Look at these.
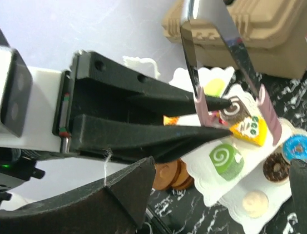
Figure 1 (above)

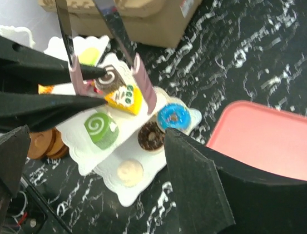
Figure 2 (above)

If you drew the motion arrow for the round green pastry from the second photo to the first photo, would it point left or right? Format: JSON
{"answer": "right"}
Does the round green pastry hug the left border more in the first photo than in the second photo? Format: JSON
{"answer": "no"}
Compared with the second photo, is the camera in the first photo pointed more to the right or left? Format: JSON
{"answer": "left"}
